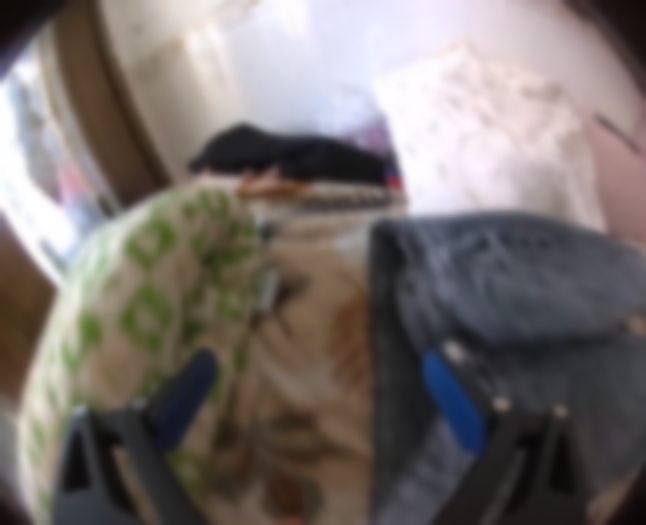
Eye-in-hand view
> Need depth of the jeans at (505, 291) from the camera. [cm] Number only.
19.3
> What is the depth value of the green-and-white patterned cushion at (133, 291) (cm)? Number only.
11.2
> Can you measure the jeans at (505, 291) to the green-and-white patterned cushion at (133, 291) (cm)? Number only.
30.0
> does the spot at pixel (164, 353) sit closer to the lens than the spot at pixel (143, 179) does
Yep
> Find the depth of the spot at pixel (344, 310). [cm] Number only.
26.6
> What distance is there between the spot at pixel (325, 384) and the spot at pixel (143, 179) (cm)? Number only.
89.0
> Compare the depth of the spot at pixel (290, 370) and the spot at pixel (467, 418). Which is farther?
spot at pixel (290, 370)
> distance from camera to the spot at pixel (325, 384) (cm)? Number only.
20.9
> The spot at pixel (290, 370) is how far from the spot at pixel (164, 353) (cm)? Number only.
13.0
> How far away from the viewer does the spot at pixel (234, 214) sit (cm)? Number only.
21.2
